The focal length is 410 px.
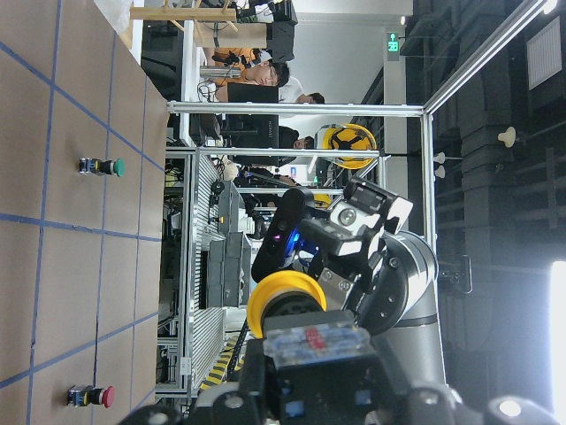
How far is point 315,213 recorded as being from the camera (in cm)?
33.5

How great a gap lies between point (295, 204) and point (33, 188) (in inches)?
20.93

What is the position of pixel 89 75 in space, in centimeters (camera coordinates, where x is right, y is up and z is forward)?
(-40.7, 28.7, 85.1)

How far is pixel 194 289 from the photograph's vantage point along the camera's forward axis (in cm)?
204.7

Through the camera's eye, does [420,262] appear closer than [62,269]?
Yes

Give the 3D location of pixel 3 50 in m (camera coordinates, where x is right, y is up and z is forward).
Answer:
(-0.401, 0.232, 0.580)

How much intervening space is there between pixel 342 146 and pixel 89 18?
60.41 inches

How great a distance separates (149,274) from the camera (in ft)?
4.213

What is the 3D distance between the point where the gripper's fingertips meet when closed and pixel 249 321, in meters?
0.042

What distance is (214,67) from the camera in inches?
98.48

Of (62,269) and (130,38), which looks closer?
(62,269)

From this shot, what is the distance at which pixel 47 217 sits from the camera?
2.304 ft

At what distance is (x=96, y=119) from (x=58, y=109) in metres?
0.160

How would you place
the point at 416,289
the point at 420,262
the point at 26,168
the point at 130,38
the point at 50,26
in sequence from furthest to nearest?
the point at 130,38, the point at 50,26, the point at 26,168, the point at 420,262, the point at 416,289

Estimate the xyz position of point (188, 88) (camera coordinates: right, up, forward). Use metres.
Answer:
(-0.514, 0.665, 2.182)

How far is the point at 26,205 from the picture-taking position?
25.36 inches

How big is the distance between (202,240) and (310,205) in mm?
1942

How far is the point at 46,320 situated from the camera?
27.75 inches

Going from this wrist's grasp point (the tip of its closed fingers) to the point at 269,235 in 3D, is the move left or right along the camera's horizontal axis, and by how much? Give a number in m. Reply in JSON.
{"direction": "left", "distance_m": 0.026}

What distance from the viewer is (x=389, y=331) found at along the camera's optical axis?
391 millimetres

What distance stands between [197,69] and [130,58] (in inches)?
52.12

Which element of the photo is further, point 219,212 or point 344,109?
point 219,212

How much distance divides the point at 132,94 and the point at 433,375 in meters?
1.015

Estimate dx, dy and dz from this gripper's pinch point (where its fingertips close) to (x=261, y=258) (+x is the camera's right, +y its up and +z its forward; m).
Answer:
(-0.032, 0.021, 0.176)

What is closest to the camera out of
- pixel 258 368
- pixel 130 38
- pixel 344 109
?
pixel 258 368

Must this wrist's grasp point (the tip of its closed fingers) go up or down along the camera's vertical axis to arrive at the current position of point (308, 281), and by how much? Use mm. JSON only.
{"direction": "up", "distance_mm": 26}

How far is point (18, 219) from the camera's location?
0.622m
